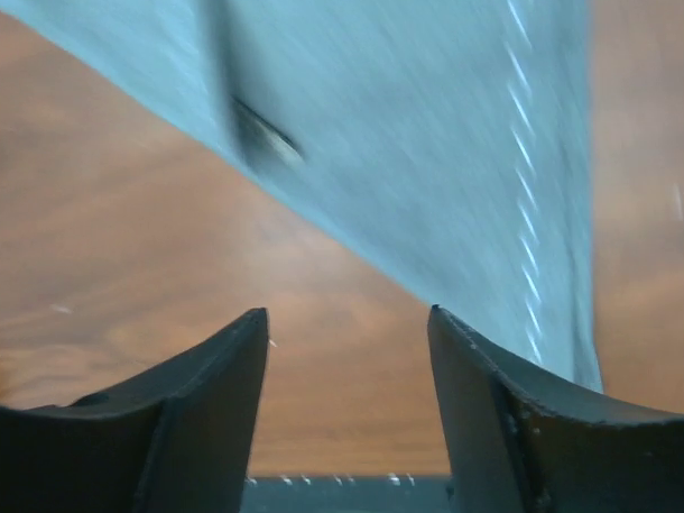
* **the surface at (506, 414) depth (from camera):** 0.076 metres.
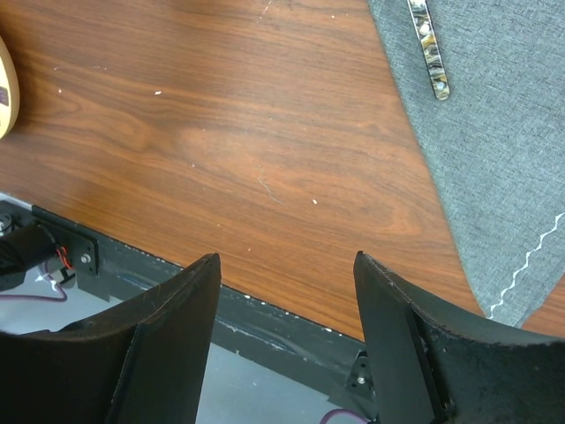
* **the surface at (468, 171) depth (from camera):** 0.307 metres.
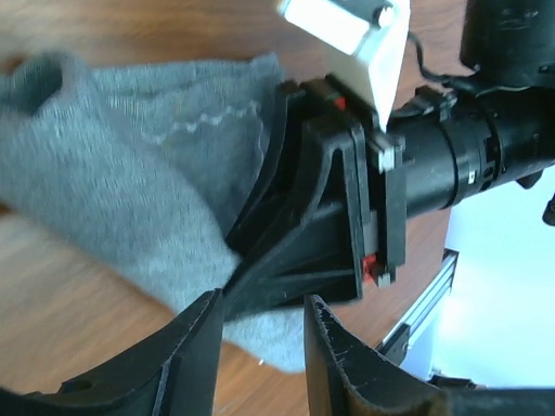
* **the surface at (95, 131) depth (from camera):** 0.162 metres.
